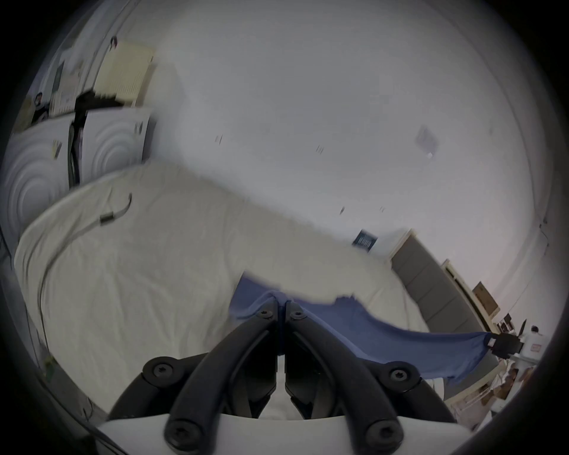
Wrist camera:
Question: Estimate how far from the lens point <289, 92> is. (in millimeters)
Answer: Roughly 810mm from the viewpoint.

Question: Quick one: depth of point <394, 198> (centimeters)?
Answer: Estimated at 105.6cm.

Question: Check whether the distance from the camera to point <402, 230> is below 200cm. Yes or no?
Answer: Yes

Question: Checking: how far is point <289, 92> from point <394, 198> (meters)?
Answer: 1.018m

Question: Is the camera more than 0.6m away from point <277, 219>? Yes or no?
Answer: Yes

